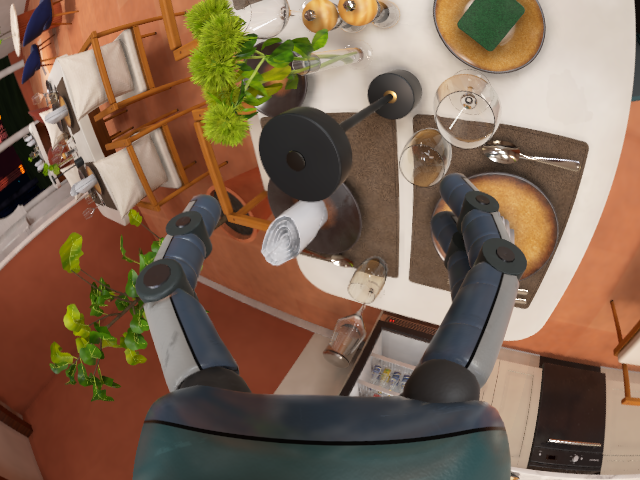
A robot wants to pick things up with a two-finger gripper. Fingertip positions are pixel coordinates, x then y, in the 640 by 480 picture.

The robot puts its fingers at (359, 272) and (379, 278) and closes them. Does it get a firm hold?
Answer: No

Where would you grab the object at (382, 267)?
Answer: [[353, 269], [385, 287]]

